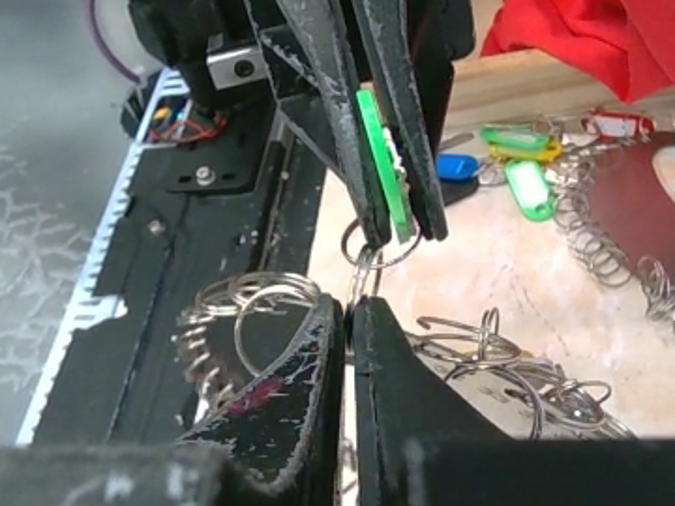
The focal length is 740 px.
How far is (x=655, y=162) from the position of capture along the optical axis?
443mm

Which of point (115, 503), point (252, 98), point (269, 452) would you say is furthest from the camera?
point (252, 98)

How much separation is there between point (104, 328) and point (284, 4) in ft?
1.250

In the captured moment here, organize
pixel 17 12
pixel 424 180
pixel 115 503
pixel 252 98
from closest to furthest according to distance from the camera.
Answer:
pixel 115 503 < pixel 424 180 < pixel 252 98 < pixel 17 12

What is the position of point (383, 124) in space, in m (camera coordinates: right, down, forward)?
(0.010, -0.027, 0.155)

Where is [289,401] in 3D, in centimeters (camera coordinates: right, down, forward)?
(-0.6, 1.8, 9.1)

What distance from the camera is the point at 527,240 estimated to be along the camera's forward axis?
44.3 centimetres

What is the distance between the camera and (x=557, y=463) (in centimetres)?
3.4

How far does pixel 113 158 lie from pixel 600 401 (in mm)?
407

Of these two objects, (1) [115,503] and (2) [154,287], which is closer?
(1) [115,503]

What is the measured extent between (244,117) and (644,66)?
289mm

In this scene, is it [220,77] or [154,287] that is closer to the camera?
[220,77]

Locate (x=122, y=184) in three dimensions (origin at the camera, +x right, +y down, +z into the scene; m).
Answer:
(-0.163, -0.053, 0.568)

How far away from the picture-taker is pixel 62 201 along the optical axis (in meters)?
0.577

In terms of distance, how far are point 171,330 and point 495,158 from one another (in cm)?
23.9

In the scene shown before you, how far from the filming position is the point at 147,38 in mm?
499

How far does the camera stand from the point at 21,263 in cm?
55.0

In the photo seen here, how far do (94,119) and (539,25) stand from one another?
37.3 cm

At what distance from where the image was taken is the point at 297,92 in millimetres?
209

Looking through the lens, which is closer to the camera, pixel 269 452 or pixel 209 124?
pixel 269 452

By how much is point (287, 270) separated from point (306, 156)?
10.1cm

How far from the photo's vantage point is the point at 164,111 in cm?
60.3

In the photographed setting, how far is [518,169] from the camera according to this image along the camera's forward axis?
0.467 meters
